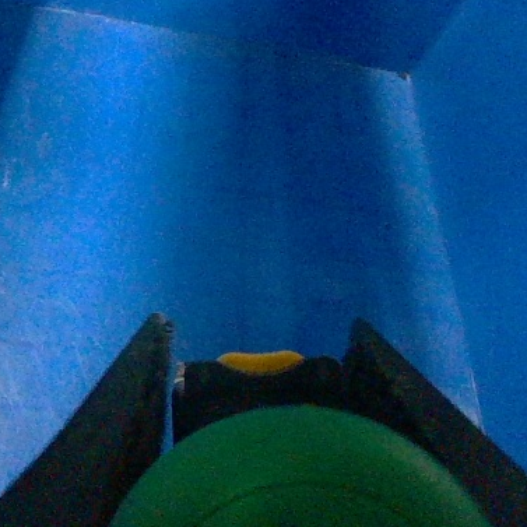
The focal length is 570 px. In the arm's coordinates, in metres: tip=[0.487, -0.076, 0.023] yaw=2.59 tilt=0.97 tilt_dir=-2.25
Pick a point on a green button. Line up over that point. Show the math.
Green button: at (304, 471)
Spot straight below the gripper: (152, 413)
Error right in the picture ≈ -0.004 m
Error up in the picture ≈ -0.022 m
Picture right, in the arm's axes = (cos(yaw), sin(yaw)) = (cos(2.59), sin(2.59)) = (-0.852, 0.524)
Picture up, in the arm's axes = (-sin(yaw), cos(yaw)) = (-0.524, -0.852)
Move = error right × picture right + error up × picture up = -0.004 × (-0.852, 0.524) + (-0.022) × (-0.524, -0.852) = (0.015, 0.017) m
Target = tip + move = (0.487, -0.076) + (0.015, 0.017) = (0.502, -0.059) m
Distance to move = √(0.015² + 0.017²) = 0.023 m
Already lined up (within 0.02 m)? 0.023 ≥ 0.02, so no
